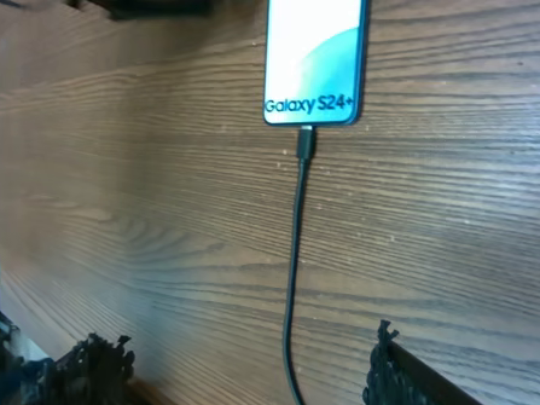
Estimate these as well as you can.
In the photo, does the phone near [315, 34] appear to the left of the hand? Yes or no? no
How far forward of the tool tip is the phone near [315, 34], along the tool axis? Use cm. 21.1 cm
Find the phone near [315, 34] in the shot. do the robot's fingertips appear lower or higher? lower
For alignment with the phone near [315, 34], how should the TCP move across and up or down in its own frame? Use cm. 4.3 cm right, then 7.3 cm up
